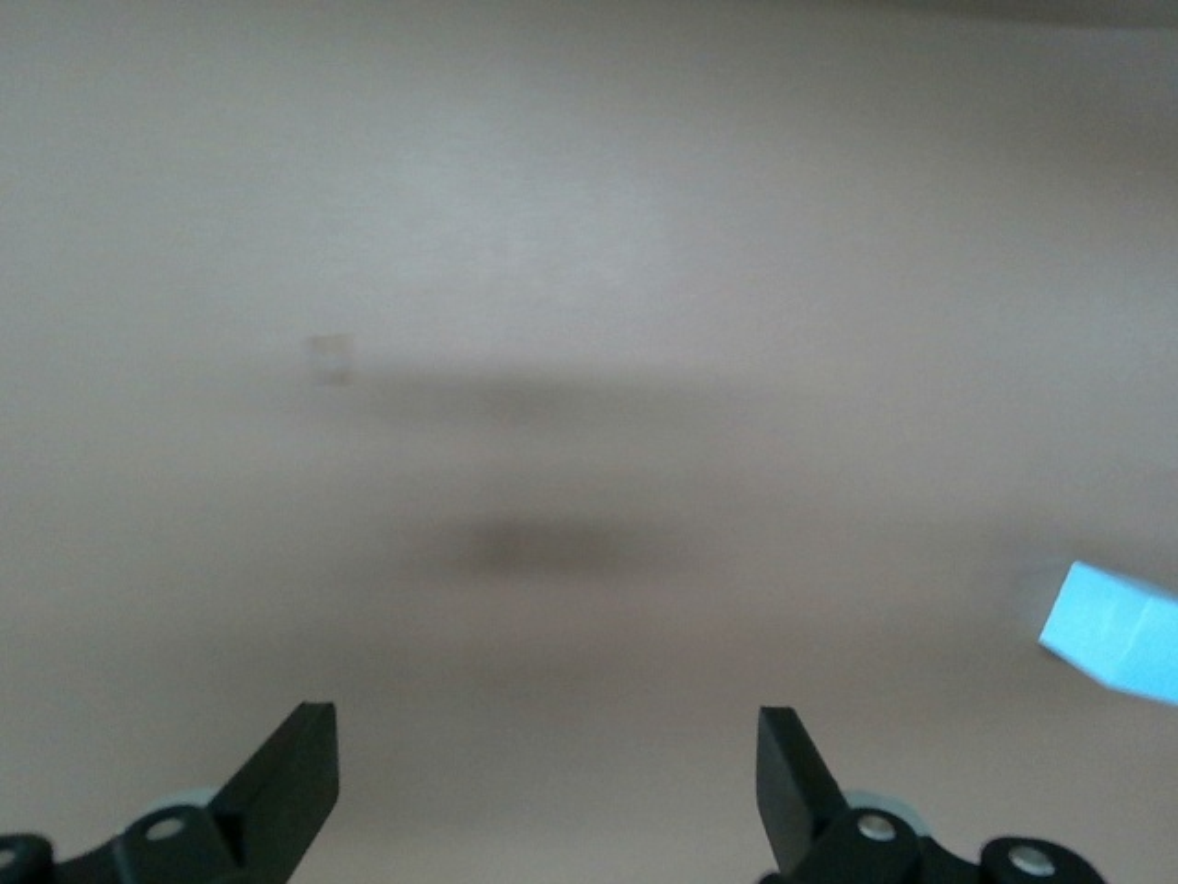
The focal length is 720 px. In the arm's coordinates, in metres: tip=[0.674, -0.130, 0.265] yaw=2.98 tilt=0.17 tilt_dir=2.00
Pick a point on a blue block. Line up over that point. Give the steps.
Blue block: pixel (1110, 625)
Going straight down, the gripper lands at: (532, 451)
Gap right in the picture ~ 0.361 m
Gap up in the picture ~ -0.119 m
Picture right, in the arm's axes = (cos(yaw), sin(yaw)) = (cos(2.98), sin(2.98)) = (-0.987, 0.161)
Picture up, in the arm's axes = (-sin(yaw), cos(yaw)) = (-0.161, -0.987)
Move = gap right * picture right + gap up * picture up = 0.361 * (-0.987, 0.161) + (-0.119) * (-0.161, -0.987) = (-0.337, 0.176) m
Target = tip + move = (0.674, -0.130) + (-0.337, 0.176) = (0.337, 0.046) m
Length of the move = sqrt((-0.337)**2 + 0.176**2) = 0.380 m
Lined up already (within 0.02 m)? 0.380 >= 0.02, so no
